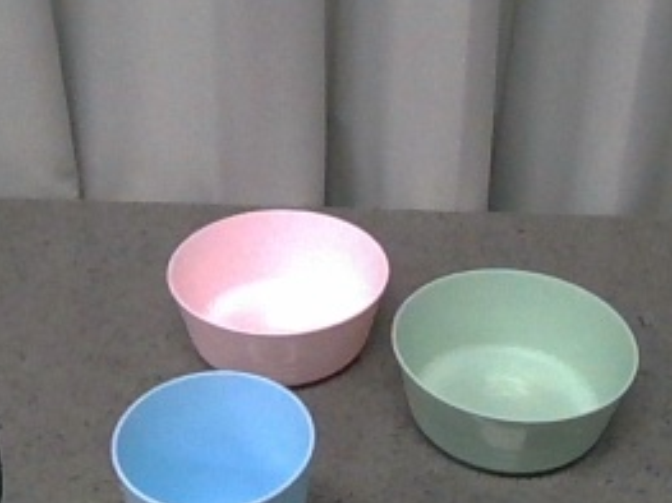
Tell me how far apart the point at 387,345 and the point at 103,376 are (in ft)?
0.515

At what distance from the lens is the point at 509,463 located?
48.4 cm

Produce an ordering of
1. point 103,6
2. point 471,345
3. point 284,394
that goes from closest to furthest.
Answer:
1. point 284,394
2. point 471,345
3. point 103,6

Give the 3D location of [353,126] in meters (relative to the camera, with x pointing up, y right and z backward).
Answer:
(0.088, 0.012, -0.711)

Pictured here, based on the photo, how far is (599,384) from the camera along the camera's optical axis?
519 millimetres

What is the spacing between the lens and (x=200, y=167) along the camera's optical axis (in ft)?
2.317

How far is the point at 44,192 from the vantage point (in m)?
0.717

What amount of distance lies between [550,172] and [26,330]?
37.4cm

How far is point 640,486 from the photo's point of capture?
48.8 cm

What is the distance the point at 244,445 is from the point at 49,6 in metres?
0.348

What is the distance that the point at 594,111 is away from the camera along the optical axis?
0.688 metres

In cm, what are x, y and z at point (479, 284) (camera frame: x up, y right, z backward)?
(-1.8, 7.7, -55.6)

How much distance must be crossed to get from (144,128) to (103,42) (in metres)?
0.066

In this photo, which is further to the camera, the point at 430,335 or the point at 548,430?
the point at 430,335

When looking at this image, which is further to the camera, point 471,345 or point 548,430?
point 471,345

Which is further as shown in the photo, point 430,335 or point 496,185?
point 496,185

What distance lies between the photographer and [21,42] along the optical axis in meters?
0.645

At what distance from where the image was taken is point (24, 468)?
1.616 feet

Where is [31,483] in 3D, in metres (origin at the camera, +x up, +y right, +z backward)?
(-0.111, -0.145, -0.484)

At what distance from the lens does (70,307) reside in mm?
604

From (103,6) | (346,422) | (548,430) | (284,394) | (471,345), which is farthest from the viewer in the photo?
(103,6)

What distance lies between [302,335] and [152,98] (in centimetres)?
24.3

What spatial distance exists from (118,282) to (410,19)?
9.72 inches
